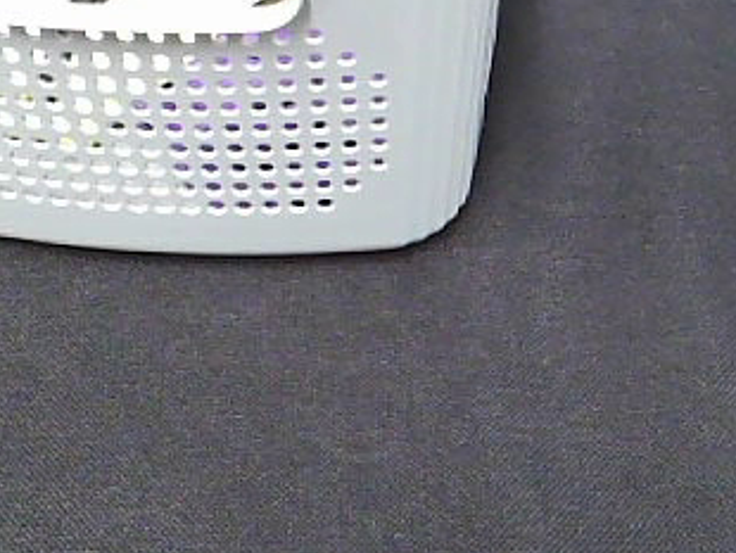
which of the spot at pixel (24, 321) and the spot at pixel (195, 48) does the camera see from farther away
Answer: The spot at pixel (24, 321) is further.
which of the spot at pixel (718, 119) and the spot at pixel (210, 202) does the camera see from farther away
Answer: The spot at pixel (718, 119) is further.
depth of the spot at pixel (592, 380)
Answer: 38.9 cm, roughly.
